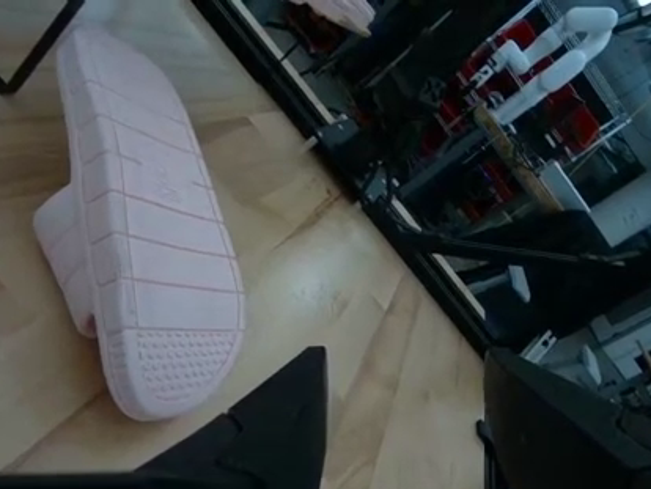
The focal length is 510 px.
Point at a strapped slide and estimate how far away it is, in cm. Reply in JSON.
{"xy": [132, 236], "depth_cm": 25.6}
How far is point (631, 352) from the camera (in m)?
4.21
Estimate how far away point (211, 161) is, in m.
0.47
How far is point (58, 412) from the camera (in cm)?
23.5
